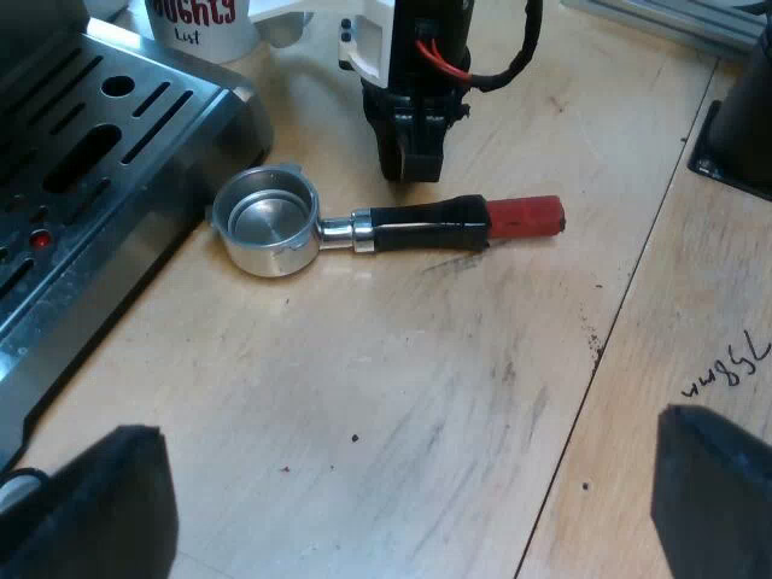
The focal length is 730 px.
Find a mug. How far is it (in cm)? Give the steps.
Pixel: (212, 30)
Edges: (153, 31), (256, 31)
Size in pixels = 256 - 153 = 103 px
Real size ≈ 7.1 cm
Depth = focal length * real size / size in pixels = 730 * 7.1 / 103 = 50.3 cm
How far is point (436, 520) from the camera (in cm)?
36.0
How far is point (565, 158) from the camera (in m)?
0.51
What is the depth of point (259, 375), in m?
0.40
